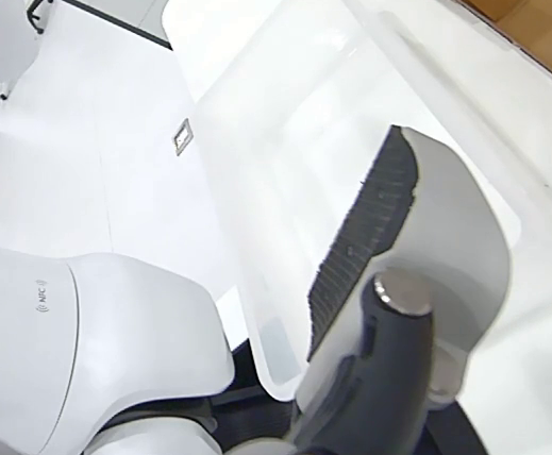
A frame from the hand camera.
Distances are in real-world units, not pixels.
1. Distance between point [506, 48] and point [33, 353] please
18.6 in.
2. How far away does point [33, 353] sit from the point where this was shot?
18.0 in.
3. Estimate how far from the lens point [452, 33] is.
17.5 in.
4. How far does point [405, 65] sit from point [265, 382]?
10.7 in.
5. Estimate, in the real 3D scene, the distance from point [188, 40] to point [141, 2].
13.1 in.
